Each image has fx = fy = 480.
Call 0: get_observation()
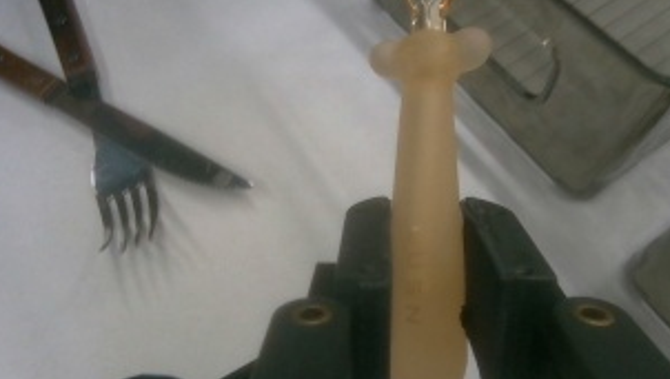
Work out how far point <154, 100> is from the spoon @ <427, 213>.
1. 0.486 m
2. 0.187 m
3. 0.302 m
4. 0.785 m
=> 2.
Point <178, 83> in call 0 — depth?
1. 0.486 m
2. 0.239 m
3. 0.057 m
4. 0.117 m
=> 2.
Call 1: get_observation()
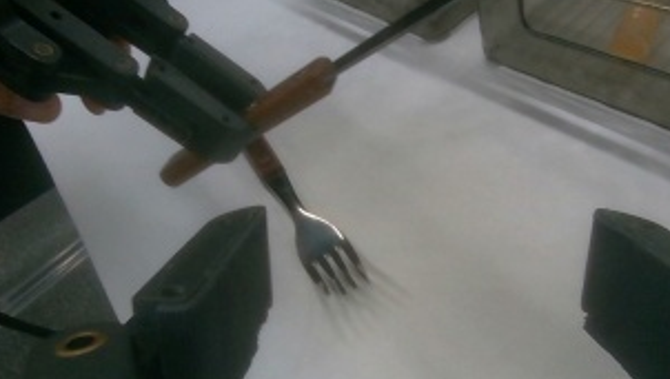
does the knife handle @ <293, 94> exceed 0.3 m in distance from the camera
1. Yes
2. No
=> 2.
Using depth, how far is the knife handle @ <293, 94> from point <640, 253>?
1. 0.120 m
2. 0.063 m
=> 1.
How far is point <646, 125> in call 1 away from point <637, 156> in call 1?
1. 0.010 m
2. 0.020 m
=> 2.
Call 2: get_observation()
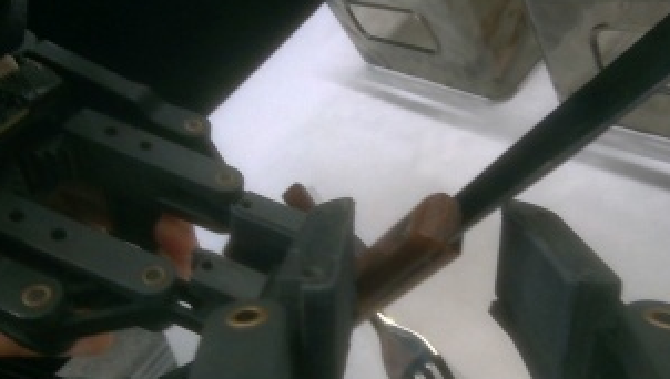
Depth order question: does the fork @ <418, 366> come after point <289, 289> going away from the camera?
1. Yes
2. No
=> 1.
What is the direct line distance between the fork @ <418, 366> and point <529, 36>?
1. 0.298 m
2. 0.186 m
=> 2.
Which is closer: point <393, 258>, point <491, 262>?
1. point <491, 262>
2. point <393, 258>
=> 2.
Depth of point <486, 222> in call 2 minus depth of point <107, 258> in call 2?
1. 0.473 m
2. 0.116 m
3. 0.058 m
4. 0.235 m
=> 2.
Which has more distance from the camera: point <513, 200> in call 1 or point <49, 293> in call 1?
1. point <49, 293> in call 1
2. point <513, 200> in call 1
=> 1.
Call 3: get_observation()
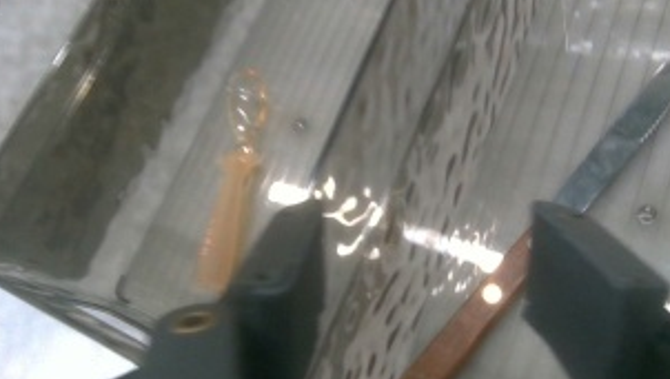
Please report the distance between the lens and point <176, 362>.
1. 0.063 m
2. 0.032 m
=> 1.
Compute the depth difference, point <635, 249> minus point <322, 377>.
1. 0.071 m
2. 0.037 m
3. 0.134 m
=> 2.
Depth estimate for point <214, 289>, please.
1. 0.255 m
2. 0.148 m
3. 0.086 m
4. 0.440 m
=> 1.
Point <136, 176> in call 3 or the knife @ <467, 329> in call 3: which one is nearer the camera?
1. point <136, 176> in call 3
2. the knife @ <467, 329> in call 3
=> 2.
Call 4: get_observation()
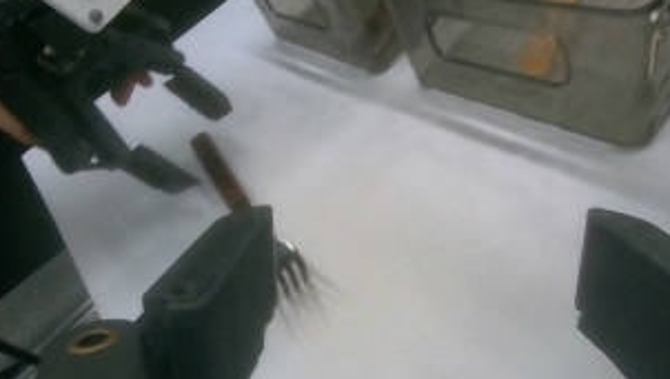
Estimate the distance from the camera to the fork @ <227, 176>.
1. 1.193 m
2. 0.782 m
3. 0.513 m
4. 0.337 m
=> 4.
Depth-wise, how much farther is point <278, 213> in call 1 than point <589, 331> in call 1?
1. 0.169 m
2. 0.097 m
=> 1.
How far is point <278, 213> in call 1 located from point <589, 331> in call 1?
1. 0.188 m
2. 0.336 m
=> 1.
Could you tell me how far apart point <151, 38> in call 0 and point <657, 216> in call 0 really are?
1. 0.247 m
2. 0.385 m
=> 1.
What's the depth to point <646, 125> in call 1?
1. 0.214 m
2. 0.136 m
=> 1.
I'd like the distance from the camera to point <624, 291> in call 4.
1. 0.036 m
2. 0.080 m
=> 2.
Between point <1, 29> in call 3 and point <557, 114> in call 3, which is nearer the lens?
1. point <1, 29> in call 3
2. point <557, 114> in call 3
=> 2.
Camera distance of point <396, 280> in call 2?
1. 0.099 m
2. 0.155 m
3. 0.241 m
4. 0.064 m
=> 1.
